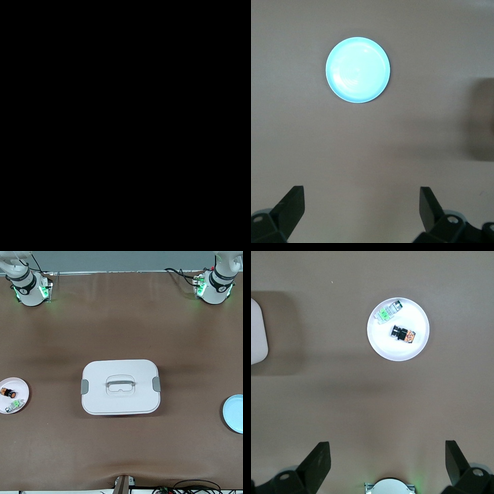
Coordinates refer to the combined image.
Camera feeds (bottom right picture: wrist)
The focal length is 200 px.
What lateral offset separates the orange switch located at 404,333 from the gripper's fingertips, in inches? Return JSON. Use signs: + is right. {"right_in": 1.1}
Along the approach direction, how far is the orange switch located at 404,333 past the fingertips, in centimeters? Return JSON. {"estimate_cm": 42.6}
